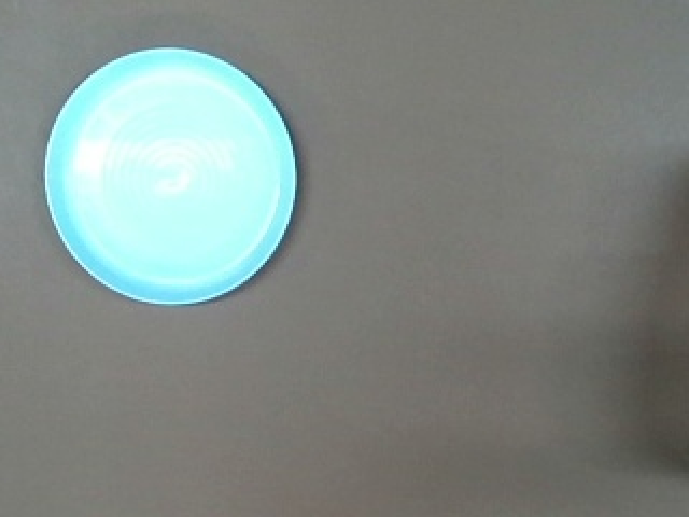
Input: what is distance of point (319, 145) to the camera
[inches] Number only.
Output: 25.1
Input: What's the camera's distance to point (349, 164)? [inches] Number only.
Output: 25.1
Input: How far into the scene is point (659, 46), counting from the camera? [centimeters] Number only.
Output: 63.9
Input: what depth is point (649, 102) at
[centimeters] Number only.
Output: 64.1
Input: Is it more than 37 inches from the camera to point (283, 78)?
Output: no
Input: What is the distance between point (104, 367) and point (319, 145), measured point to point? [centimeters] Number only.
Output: 23.8
